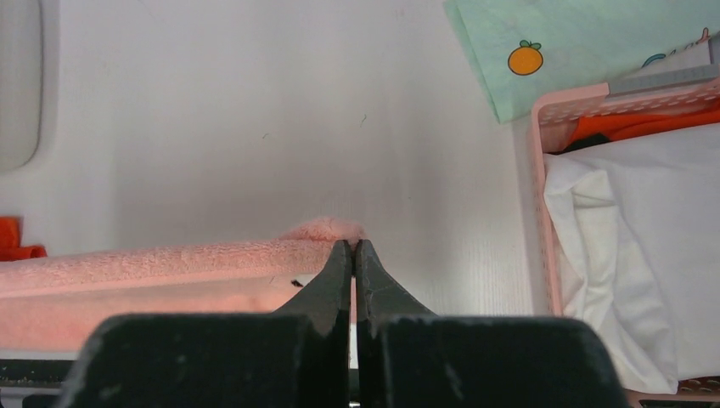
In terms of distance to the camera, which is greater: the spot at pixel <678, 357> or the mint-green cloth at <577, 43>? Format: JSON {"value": "mint-green cloth at <577, 43>"}
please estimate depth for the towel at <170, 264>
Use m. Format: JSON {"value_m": 0.164}
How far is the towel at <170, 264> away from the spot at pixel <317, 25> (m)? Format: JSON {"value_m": 0.411}
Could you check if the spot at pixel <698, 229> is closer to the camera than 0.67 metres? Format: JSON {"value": true}
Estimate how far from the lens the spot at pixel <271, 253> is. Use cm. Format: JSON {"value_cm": 15.5}
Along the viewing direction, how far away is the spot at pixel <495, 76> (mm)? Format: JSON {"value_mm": 412}
